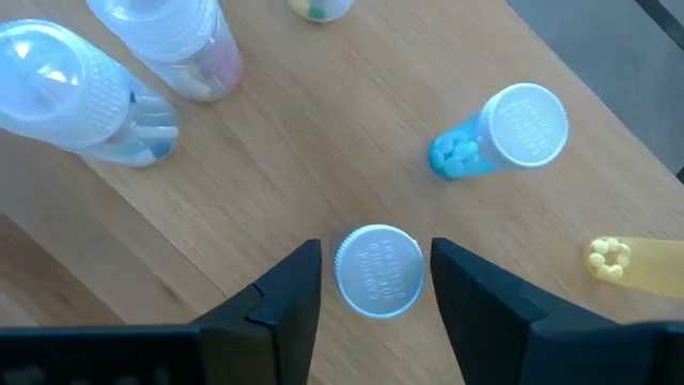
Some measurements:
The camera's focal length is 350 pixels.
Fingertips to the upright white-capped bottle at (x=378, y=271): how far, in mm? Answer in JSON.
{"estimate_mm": 11}

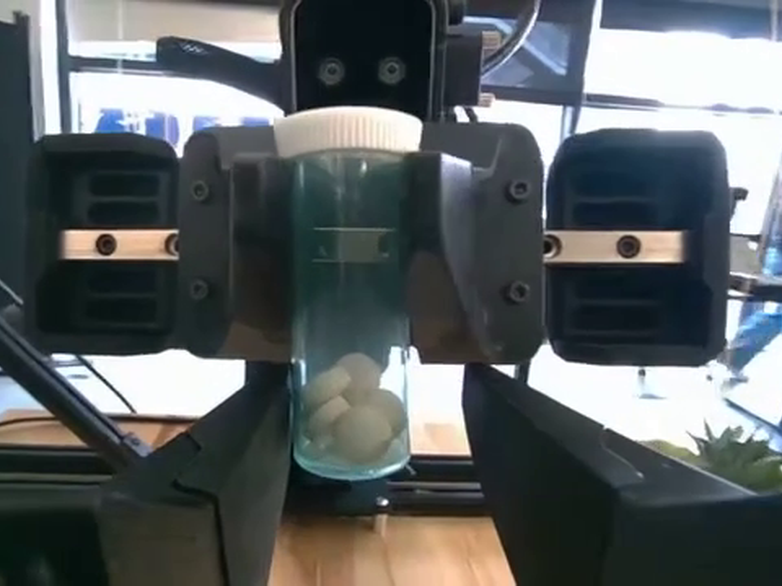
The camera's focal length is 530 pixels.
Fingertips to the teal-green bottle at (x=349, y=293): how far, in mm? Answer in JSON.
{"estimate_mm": 25}

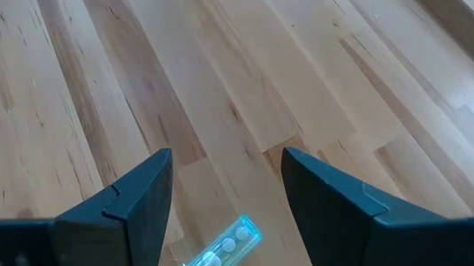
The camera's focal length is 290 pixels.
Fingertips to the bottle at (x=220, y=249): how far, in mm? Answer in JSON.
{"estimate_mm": 137}

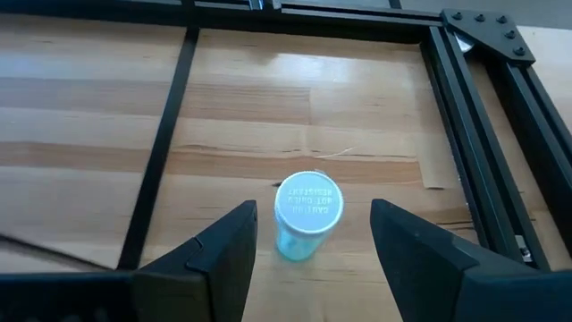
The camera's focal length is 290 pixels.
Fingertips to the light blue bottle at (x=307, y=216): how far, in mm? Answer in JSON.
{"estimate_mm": 5}

